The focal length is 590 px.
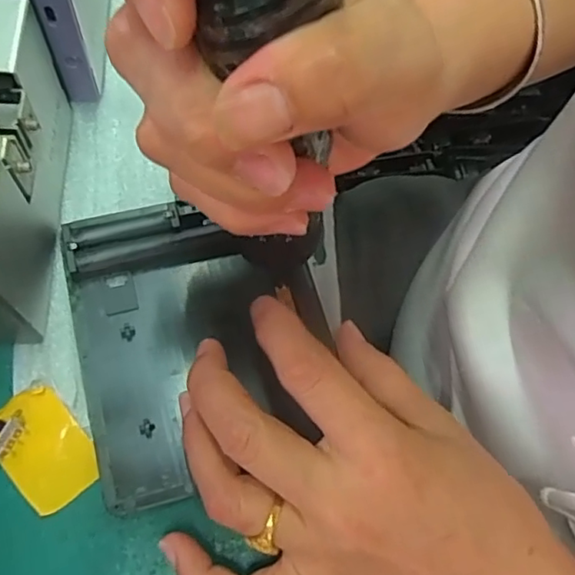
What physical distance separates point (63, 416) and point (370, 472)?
0.133 metres

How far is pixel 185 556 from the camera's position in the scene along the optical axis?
0.215 metres

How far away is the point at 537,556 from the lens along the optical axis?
0.205m

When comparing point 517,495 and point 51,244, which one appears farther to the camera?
point 51,244

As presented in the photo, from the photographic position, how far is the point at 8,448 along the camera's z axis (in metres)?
0.240

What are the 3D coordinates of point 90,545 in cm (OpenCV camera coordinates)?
(-8.0, 10.4, 23.4)

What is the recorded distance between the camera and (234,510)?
0.205 m

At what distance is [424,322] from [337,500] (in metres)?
0.193

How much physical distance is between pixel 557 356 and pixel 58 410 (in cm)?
21.0

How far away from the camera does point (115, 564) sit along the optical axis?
23.2 cm

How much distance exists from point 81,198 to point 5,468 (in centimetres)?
12.9

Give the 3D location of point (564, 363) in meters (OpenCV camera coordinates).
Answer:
(0.111, 0.030, 0.244)

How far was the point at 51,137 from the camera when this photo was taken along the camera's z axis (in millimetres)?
265

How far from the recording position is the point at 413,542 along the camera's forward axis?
7.67 inches

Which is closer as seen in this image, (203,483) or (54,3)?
(203,483)

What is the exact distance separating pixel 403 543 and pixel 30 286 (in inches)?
7.39

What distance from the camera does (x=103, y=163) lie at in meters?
0.290

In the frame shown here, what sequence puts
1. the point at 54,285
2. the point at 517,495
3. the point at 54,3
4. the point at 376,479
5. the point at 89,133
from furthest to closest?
the point at 89,133, the point at 54,285, the point at 54,3, the point at 517,495, the point at 376,479

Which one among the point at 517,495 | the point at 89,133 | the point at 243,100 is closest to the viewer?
the point at 243,100

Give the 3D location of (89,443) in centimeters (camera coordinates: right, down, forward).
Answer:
(-8.4, 6.6, 24.4)

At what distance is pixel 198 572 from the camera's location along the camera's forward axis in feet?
0.694

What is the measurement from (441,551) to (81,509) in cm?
14.0

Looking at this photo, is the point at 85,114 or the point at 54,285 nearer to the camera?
the point at 54,285
